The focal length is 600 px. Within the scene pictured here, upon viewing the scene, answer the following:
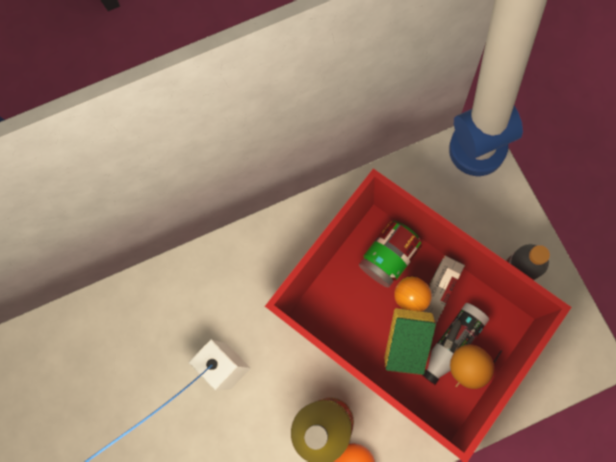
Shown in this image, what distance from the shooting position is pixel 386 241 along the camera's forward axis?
1094 millimetres

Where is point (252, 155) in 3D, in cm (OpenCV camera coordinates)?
(-10.6, -14.6, 116.4)

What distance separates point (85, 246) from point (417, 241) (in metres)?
0.669

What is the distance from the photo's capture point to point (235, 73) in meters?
0.883

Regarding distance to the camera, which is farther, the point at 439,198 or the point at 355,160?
the point at 355,160

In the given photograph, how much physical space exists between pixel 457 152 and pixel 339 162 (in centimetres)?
31.2

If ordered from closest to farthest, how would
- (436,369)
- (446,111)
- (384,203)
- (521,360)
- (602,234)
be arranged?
(521,360) < (436,369) < (384,203) < (446,111) < (602,234)

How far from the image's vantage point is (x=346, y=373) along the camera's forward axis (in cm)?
111.8

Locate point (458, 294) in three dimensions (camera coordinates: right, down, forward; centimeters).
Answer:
(28.8, 12.1, 113.0)

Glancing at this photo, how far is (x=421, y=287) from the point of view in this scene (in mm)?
1002

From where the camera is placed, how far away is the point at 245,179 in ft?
4.131

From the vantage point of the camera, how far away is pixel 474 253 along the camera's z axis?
39.83 inches

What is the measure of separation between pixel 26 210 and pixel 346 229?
21.24 inches

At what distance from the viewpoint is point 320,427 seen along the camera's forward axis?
0.802 meters

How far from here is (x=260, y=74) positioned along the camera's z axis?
2.992 feet

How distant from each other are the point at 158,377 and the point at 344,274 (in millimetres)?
401

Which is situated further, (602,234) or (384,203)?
(602,234)
